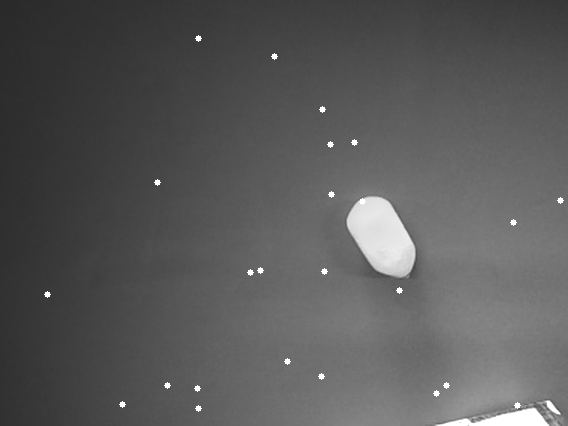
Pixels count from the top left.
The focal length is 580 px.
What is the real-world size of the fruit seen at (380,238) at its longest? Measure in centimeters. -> 9.3
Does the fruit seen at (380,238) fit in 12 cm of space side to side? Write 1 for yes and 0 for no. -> 1
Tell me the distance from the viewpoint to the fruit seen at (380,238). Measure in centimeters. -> 56.1
